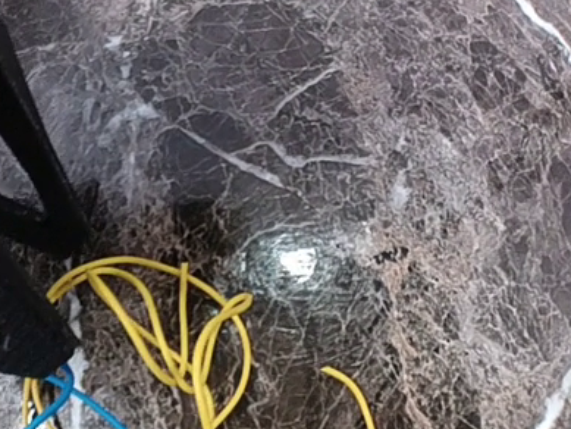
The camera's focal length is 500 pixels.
Input: What is the range offset of the point at (x=423, y=181) behind the point at (x=40, y=143)? Round it.
Output: around 4 centimeters
Input: How far away from the viewer does the point at (x=501, y=68) sit? Round it.
Output: around 20 centimeters
Input: I'd like the distance from the camera to the point at (x=314, y=110). Round it.
Output: around 18 centimeters
Input: Camera-to-point at (x=193, y=276) range? Round it.
Output: around 15 centimeters
Input: Are the camera and the point at (x=244, y=75) less than 42 centimeters apart? (Y/N)
Output: Y
